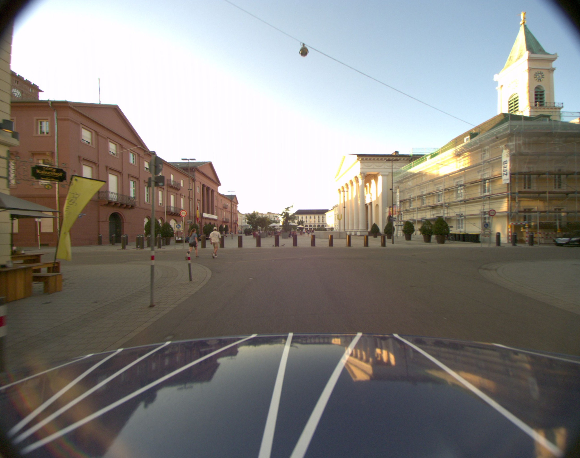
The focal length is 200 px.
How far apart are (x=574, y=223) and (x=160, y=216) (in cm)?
5542

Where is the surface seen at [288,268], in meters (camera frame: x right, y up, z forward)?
(-0.13, -1.61, 8.93)

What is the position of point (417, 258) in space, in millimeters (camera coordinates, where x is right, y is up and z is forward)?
(7459, -1579, 11978)

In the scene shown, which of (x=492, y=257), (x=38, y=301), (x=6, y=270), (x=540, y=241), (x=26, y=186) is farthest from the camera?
(x=540, y=241)

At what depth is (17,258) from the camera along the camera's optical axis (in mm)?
6788

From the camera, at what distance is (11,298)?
14.8ft

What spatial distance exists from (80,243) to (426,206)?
148 feet

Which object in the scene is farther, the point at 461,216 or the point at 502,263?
the point at 461,216

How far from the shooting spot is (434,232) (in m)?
23.3

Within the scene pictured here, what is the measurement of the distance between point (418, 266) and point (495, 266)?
3.66 metres

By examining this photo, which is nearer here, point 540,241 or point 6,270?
point 6,270

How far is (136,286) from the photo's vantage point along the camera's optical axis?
21.0 ft

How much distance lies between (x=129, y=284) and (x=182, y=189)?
42594 millimetres

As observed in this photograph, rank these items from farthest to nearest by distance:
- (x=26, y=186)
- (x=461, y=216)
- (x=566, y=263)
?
1. (x=461, y=216)
2. (x=566, y=263)
3. (x=26, y=186)

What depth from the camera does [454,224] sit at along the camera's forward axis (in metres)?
28.7

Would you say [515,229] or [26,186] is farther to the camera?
[515,229]

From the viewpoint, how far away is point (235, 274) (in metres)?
7.82

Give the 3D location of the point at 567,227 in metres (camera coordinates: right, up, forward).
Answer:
(29.96, 0.38, 22.09)

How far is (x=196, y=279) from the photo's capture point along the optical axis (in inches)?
284

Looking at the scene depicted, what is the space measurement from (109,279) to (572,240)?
3194 centimetres

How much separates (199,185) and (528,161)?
5679 centimetres

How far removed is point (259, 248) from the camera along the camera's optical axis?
16.7m

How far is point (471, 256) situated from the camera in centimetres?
1238
